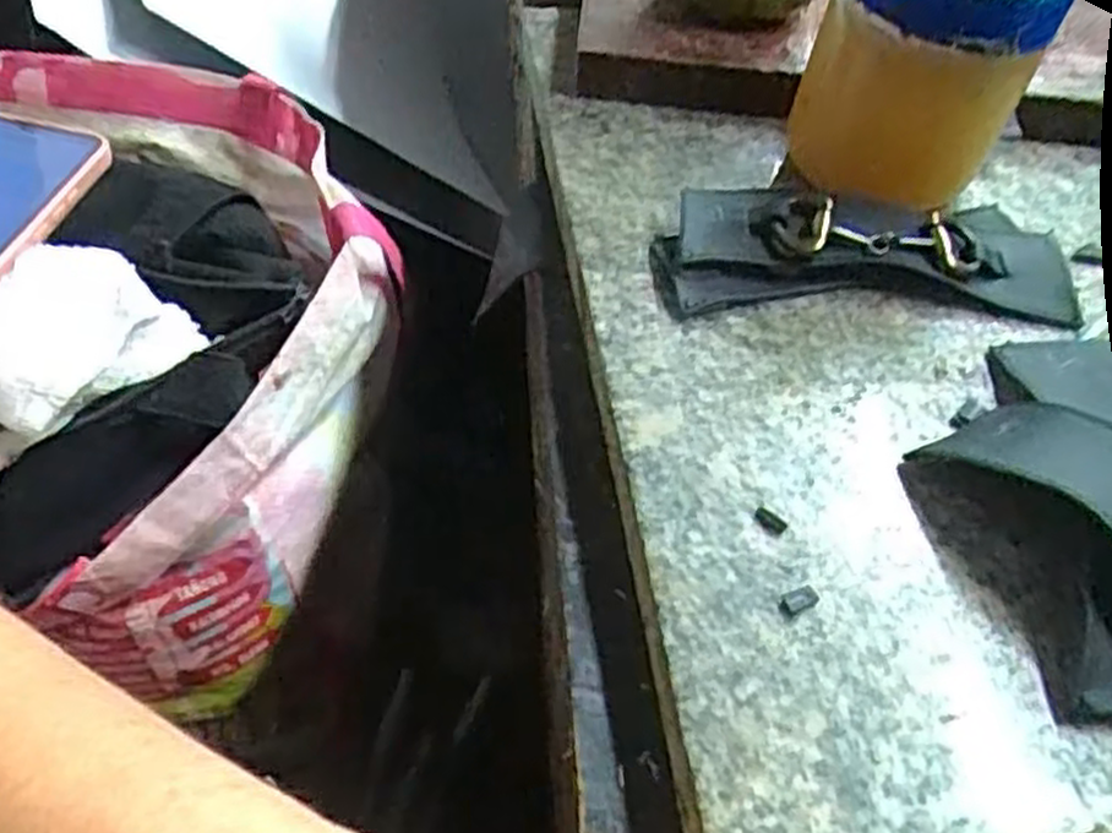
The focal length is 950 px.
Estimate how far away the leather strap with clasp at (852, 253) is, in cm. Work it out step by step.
Edge pixels: (649, 250), (1067, 261)
Physical span ≈ 14.5 cm
Span in pixels = √((1067 - 649)² + (261 - 250)²) = 418 px
Distance = focal length × physical span / span in pixels = 950 × 14.5 / 418 = 33.0 cm
